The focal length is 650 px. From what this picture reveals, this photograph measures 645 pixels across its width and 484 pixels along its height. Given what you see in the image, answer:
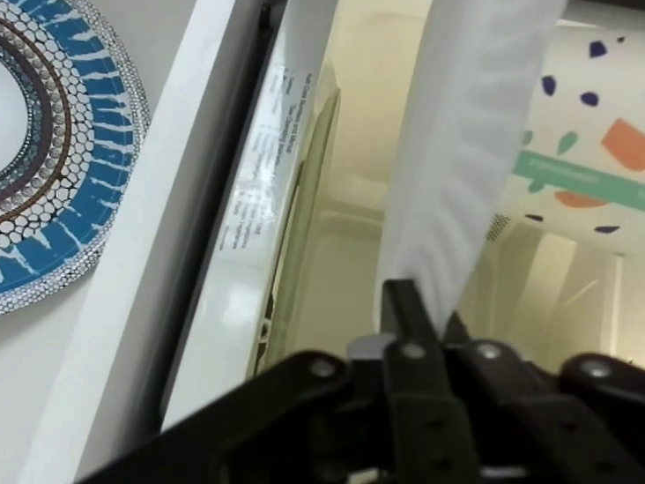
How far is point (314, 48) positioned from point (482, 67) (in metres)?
0.247

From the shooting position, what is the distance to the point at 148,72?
2.576 ft

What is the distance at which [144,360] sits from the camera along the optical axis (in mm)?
287

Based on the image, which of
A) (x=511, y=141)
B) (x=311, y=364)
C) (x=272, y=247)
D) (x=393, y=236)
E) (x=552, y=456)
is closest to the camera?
(x=552, y=456)

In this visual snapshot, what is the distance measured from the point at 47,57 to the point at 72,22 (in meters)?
0.056

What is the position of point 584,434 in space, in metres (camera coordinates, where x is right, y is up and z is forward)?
(0.038, -0.028, 0.096)

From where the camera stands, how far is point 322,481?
12.2 centimetres

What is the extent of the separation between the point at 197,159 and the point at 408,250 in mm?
179

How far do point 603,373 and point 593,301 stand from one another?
1.230ft

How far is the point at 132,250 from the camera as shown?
260 millimetres

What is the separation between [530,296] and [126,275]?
1.269ft

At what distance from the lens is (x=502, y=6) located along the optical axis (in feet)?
0.454

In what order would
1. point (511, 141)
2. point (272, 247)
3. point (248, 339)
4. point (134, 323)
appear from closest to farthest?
1. point (511, 141)
2. point (134, 323)
3. point (248, 339)
4. point (272, 247)

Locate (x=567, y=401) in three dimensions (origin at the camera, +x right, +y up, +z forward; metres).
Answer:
(0.039, -0.025, 0.105)

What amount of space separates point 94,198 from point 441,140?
0.588 metres

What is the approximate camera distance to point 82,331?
0.243 metres

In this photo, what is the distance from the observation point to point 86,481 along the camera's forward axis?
0.089 m

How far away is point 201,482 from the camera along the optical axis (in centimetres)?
9.0

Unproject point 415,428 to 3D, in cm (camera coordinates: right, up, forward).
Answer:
(1.4, -2.8, 9.6)

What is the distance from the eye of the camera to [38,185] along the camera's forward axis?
2.130 ft

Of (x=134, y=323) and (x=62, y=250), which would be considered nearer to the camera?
(x=134, y=323)

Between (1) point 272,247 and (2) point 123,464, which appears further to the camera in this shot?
(1) point 272,247

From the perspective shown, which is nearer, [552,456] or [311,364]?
[552,456]
